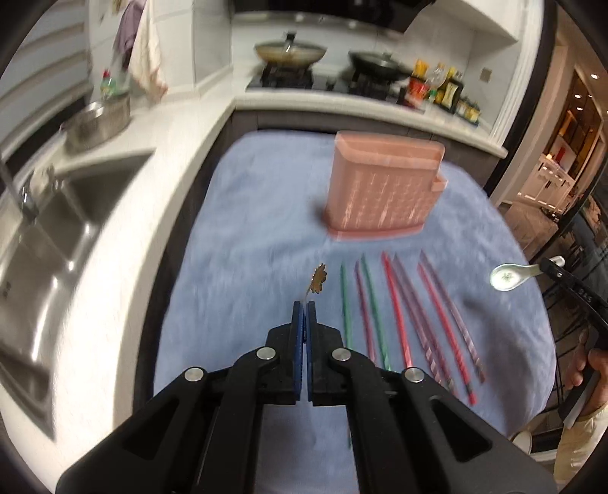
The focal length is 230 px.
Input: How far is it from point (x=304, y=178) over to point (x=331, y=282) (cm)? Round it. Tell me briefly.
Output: Between point (x=304, y=178) and point (x=331, y=282), the distance is 24 cm.
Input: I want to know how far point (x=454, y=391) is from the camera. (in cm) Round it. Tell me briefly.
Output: The distance from the camera to point (x=454, y=391) is 21 cm.
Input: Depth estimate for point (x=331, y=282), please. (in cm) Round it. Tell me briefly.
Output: Point (x=331, y=282) is at a depth of 31 cm.
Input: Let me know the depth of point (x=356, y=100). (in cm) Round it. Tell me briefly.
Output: The depth of point (x=356, y=100) is 74 cm.
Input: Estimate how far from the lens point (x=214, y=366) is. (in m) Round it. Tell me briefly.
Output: The range from the camera to point (x=214, y=366) is 0.22 m.
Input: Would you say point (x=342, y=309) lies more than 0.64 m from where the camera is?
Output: Nope.
